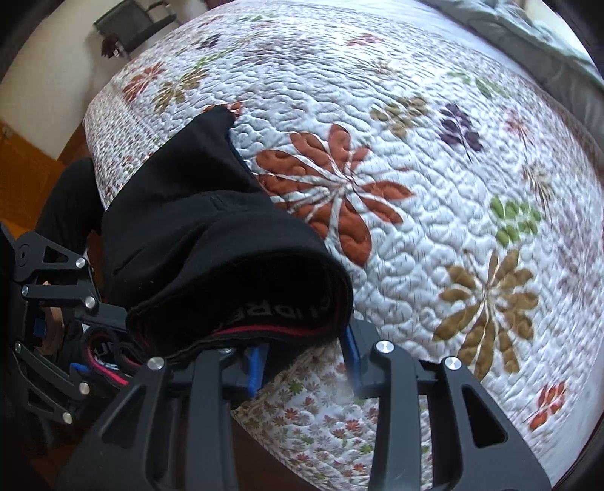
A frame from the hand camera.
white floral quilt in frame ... true
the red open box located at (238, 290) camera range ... red open box not visible
